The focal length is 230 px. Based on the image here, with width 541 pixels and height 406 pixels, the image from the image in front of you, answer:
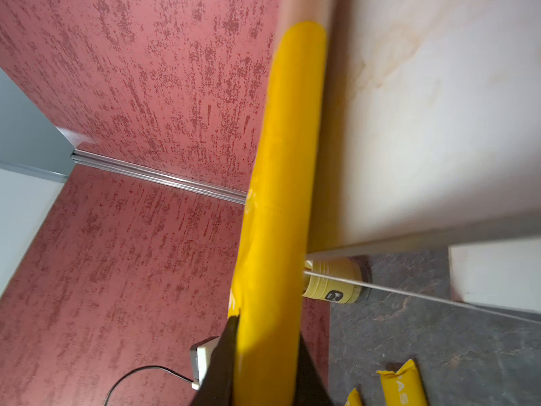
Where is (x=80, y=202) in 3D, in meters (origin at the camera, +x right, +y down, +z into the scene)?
(-0.629, -0.002, 0.713)

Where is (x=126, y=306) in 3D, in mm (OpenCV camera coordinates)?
(-426, 285, 651)

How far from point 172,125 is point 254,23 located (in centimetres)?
32.0

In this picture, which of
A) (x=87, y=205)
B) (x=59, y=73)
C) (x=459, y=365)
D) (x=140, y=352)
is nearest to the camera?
(x=459, y=365)

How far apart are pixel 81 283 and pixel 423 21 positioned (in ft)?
2.867

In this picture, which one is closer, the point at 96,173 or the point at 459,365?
the point at 459,365

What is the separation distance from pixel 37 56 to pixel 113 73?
154mm

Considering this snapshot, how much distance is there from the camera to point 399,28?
5.9 cm

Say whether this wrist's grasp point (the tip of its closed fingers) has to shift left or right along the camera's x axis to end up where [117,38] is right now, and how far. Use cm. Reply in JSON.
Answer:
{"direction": "left", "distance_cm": 25.9}

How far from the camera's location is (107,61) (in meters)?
0.415

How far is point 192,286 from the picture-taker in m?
0.716

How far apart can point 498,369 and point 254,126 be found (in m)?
0.534

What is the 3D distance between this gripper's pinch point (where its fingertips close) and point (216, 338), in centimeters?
16.9

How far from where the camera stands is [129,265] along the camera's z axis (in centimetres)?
69.0

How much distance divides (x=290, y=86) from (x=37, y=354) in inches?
34.93

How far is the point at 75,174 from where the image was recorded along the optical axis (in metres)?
0.738

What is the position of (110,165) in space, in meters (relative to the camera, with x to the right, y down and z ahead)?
(-0.560, -0.121, 0.757)

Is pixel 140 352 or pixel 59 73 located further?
pixel 140 352

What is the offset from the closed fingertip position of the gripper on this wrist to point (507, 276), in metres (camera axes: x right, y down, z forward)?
(0.184, 0.003, 0.089)

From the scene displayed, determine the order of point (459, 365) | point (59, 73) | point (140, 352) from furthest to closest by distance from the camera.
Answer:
point (140, 352)
point (59, 73)
point (459, 365)

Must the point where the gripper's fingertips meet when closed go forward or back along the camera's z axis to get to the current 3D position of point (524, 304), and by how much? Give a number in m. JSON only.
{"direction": "forward", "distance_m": 0.077}

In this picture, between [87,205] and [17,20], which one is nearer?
[17,20]

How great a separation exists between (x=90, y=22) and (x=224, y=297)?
27.34 inches

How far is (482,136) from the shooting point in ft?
0.127

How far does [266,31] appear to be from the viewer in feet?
1.123

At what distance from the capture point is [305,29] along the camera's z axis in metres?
0.074

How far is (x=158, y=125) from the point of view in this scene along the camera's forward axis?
0.566 m
